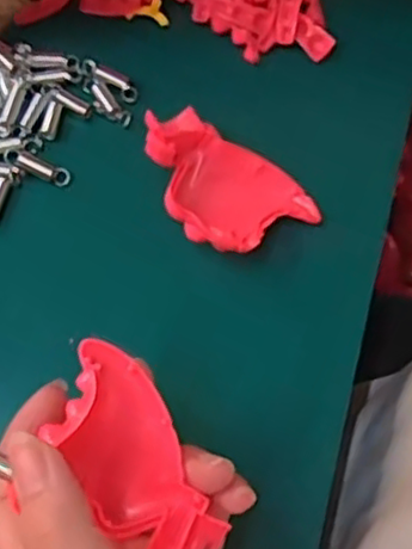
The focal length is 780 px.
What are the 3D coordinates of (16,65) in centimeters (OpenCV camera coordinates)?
(-8.1, -8.9, 34.2)

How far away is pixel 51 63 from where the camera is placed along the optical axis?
348 millimetres

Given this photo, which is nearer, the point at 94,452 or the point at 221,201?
the point at 94,452

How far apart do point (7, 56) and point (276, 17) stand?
0.119 m

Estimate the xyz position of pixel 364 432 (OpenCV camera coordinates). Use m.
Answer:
(0.077, 0.077, 0.381)

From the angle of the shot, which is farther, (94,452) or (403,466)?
(403,466)

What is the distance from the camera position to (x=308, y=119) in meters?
0.356

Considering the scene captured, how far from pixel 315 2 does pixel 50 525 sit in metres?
0.272

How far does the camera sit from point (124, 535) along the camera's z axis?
24.4 centimetres

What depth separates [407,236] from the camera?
34.79 inches

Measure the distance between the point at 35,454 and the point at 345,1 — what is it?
267 mm

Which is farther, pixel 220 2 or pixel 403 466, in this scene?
pixel 220 2

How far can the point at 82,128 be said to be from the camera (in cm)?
34.5

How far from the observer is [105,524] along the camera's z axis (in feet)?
0.806

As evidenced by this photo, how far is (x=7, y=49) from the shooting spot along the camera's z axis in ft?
1.126

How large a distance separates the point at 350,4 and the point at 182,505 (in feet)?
0.812

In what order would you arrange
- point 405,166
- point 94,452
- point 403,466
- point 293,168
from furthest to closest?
1. point 405,166
2. point 293,168
3. point 403,466
4. point 94,452

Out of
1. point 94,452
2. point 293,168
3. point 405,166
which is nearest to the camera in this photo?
point 94,452

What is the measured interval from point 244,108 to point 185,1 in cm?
6.1

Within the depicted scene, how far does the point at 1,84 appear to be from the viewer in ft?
1.116

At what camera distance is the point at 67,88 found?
348 mm

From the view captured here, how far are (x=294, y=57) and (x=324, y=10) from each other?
0.028m

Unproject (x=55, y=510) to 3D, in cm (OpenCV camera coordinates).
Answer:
(-3.8, 6.0, 19.2)
